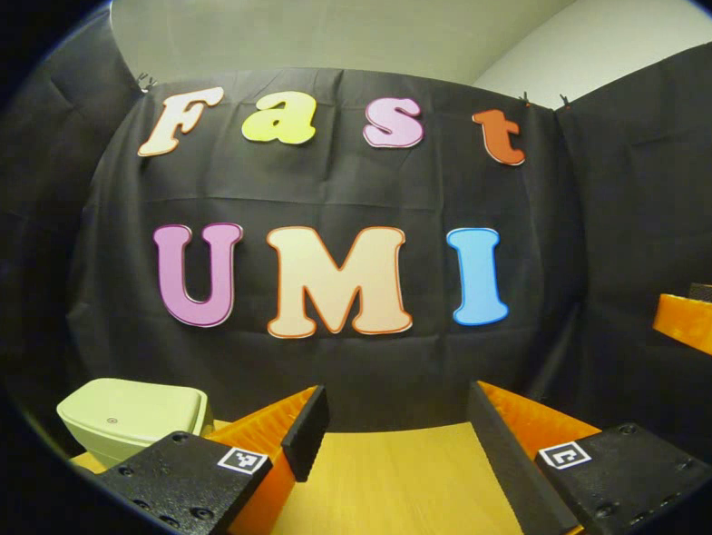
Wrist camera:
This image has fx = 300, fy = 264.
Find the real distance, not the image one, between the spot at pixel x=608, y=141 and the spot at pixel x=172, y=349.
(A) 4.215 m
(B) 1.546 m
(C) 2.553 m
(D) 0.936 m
(B)
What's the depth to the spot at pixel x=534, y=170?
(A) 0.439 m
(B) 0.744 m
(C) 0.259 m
(B)
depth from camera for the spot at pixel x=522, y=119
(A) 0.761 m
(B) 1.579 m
(A)
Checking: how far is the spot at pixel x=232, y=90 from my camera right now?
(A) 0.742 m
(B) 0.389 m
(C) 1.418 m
(A)
